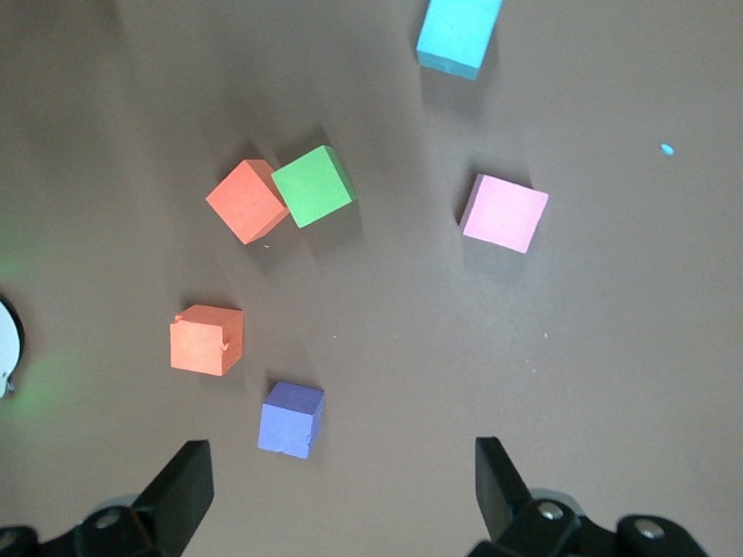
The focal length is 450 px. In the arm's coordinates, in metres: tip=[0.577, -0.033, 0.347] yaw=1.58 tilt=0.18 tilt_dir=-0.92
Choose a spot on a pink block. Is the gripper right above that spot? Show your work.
Pink block: at (504, 209)
Where the gripper would land: (406, 264)
Offset right in the picture: about 0.094 m
Offset up in the picture: about 0.064 m
Picture right, in the arm's axes = (cos(yaw), sin(yaw)) = (cos(1.58), sin(1.58)) = (-0.009, 1.000)
Picture up, in the arm's axes = (-sin(yaw), cos(yaw)) = (-1.000, -0.009)
Move = offset right * picture right + offset up * picture up = 0.094 * (-0.009, 1.000) + 0.064 * (-1.000, -0.009) = (-0.065, 0.093) m
Target = tip + move = (0.577, -0.033) + (-0.065, 0.093) = (0.512, 0.060) m
Length of the move = sqrt((-0.065)^2 + 0.093^2) = 0.113 m
Lined up (within 0.02 m)? 0.113 >= 0.02, so no
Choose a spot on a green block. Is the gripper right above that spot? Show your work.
Green block: at (314, 185)
Where the gripper would land: (406, 264)
Offset right in the picture: about -0.086 m
Offset up in the picture: about 0.088 m
Picture right, in the arm's axes = (cos(yaw), sin(yaw)) = (cos(1.58), sin(1.58)) = (-0.009, 1.000)
Picture up, in the arm's axes = (-sin(yaw), cos(yaw)) = (-1.000, -0.009)
Move = offset right * picture right + offset up * picture up = -0.086 * (-0.009, 1.000) + 0.088 * (-1.000, -0.009) = (-0.087, -0.087) m
Target = tip + move = (0.577, -0.033) + (-0.087, -0.087) = (0.490, -0.120) m
Length of the move = sqrt((-0.087)^2 + (-0.087)^2) = 0.123 m
Lined up (within 0.02 m)? 0.123 >= 0.02, so no
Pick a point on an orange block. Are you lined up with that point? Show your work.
Orange block: at (204, 333)
Where the gripper would land: (406, 264)
Offset right in the picture: about -0.216 m
Offset up in the picture: about -0.069 m
Picture right, in the arm's axes = (cos(yaw), sin(yaw)) = (cos(1.58), sin(1.58)) = (-0.009, 1.000)
Picture up, in the arm's axes = (-sin(yaw), cos(yaw)) = (-1.000, -0.009)
Move = offset right * picture right + offset up * picture up = -0.216 * (-0.009, 1.000) + (-0.069) * (-1.000, -0.009) = (0.071, -0.215) m
Target = tip + move = (0.577, -0.033) + (0.071, -0.215) = (0.648, -0.248) m
Length of the move = sqrt(0.071^2 + (-0.215)^2) = 0.226 m
Lined up (within 0.02 m)? 0.226 >= 0.02, so no
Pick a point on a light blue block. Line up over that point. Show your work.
Light blue block: at (457, 26)
Where the gripper would land: (406, 264)
Offset right in the picture: about 0.047 m
Offset up in the picture: about 0.222 m
Picture right, in the arm's axes = (cos(yaw), sin(yaw)) = (cos(1.58), sin(1.58)) = (-0.009, 1.000)
Picture up, in the arm's axes = (-sin(yaw), cos(yaw)) = (-1.000, -0.009)
Move = offset right * picture right + offset up * picture up = 0.047 * (-0.009, 1.000) + 0.222 * (-1.000, -0.009) = (-0.222, 0.045) m
Target = tip + move = (0.577, -0.033) + (-0.222, 0.045) = (0.355, 0.012) m
Length of the move = sqrt((-0.222)^2 + 0.045^2) = 0.227 m
Lined up already (within 0.02 m)? 0.227 >= 0.02, so no
